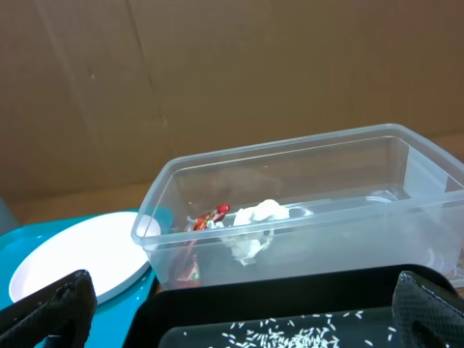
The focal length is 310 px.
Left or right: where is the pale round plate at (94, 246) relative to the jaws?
The pale round plate at (94, 246) lies to the gripper's left.
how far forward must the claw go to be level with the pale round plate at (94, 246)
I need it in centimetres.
Depth-wise, along the approach, the pale round plate at (94, 246) lies in front of the fingers by 29.2 cm.
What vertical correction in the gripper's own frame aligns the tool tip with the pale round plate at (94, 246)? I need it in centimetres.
The up/down move of the end effector in its own frame that lines it up with the pale round plate at (94, 246) is 21.3 cm down.
